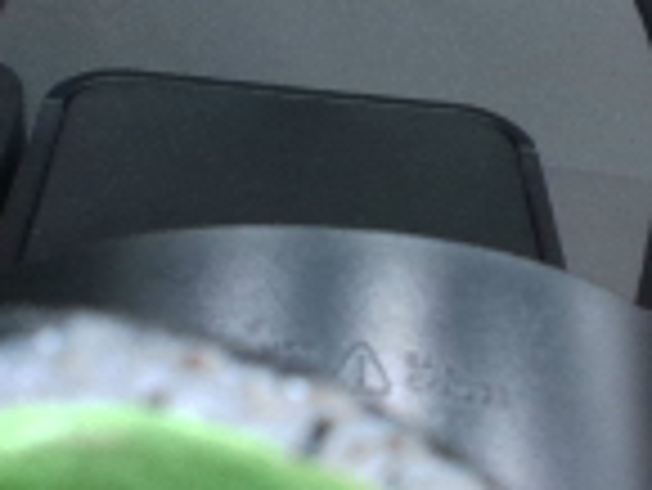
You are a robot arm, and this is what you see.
Order the surface at (177,128) and the surface at (213,289) by distance to the camera: which is closest? Answer: The surface at (213,289).
I'm trying to figure out if the surface at (622,177) or the surface at (505,276) is closer to the camera. Which? Answer: The surface at (505,276).
whats closer to the camera the surface at (213,24) or the surface at (546,379) Answer: The surface at (546,379).
